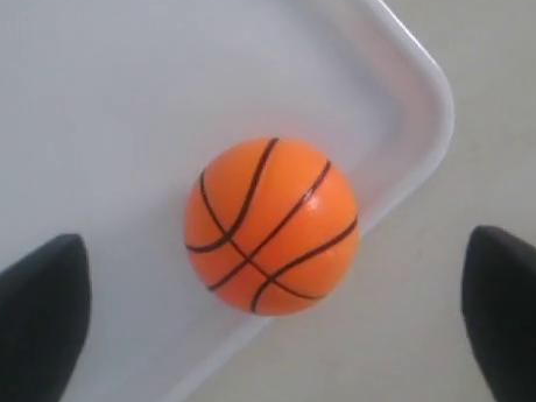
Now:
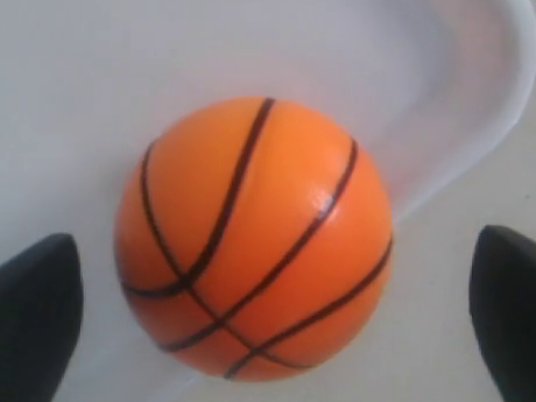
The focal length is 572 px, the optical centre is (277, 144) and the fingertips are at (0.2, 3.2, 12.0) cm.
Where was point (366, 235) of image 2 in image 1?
[338, 210]
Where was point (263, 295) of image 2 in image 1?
[274, 240]
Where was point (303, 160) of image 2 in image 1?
[296, 166]
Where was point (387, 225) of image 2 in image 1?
[353, 206]
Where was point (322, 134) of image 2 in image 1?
[307, 155]
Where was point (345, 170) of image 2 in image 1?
[322, 173]
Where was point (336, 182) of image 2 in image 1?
[316, 178]
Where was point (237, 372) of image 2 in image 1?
[258, 298]
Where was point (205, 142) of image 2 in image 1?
[237, 160]
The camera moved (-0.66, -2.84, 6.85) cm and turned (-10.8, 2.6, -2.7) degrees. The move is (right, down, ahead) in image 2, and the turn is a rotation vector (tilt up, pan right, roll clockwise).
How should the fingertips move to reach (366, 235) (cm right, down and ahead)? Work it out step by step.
In image 1: (338, 210)
Lens distortion: small
Without the rotation = (338, 210) rotated by (10.8, -2.6, 2.7) degrees = (311, 104)
Shift in y = 104 - 235 = -131 px
Pixels from centre = 104 - 144 = -40 px
Depth = (focal length * move down - pixels from centre * move ahead) / shift = (572 * (-2.84) - (-40) * 6.85) / (-131) = (-1624.48 - (-274)) / (-131) = -1350.48 / (-131) = 10.3 cm
Right of the camera = (x - centre x) * depth / focal length = (366 - 277) * 10.3 / 572 = 1.6 cm
Down from the camera = (y - centre y) * depth / focal length = (235 - 144) * 10.3 / 572 = 1.6 cm
From the fingertips = (right, down, depth) - fingertips = (1.6, 1.6, 10.3) - (0.2, 3.2, 12.0) = (1.4, -1.6, -1.7) cm
If I closed now, would that point be between the fingertips? no
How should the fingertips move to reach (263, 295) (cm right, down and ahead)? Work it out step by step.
In image 1: (274, 240)
Lens distortion: small
Without the rotation = (274, 240) rotated by (10.8, -2.6, 2.7) degrees = (246, 131)
Shift in y = 131 - 295 = -164 px
Pixels from centre = 131 - 144 = -13 px
Depth = (focal length * move down - pixels from centre * move ahead) / shift = (572 * (-2.84) - (-13) * 6.85) / (-164) = (-1624.48 - (-89.05)) / (-164) = -1535.43 / (-164) = 9.4 cm
Right of the camera = (x - centre x) * depth / focal length = (263 - 277) * 9.4 / 572 = -0.2 cm
Down from the camera = (y - centre y) * depth / focal length = (295 - 144) * 9.4 / 572 = 2.5 cm
From the fingertips = (right, down, depth) - fingertips = (-0.2, 2.5, 9.4) - (0.2, 3.2, 12.0) = (-0.4, -0.7, -2.6) cm
If I closed now, would that point be between the fingertips? maybe
